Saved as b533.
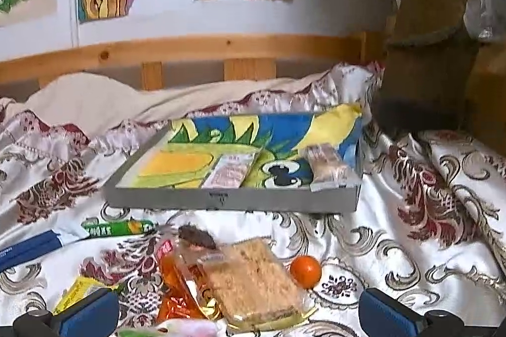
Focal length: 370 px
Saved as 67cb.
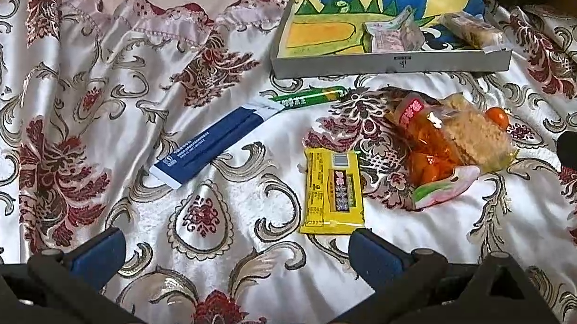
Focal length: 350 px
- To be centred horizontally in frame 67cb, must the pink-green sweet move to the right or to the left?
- Left
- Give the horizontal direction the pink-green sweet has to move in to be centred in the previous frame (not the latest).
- Right
